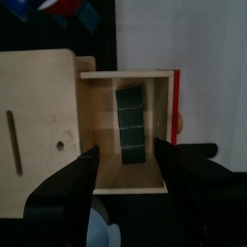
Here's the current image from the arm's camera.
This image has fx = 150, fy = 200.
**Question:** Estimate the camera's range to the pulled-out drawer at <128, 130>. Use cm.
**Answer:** Looking through the camera, the pulled-out drawer at <128, 130> is about 21.4 cm away.

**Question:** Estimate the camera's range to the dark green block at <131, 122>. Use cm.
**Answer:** Looking through the camera, the dark green block at <131, 122> is about 21.1 cm away.

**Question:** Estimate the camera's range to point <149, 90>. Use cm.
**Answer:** Looking through the camera, point <149, 90> is about 22.8 cm away.

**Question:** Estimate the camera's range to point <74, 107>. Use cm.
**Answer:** Looking through the camera, point <74, 107> is about 14.4 cm away.

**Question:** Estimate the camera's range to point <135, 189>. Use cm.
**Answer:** Looking through the camera, point <135, 189> is about 18.3 cm away.

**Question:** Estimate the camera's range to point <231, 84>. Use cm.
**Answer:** Looking through the camera, point <231, 84> is about 24.4 cm away.

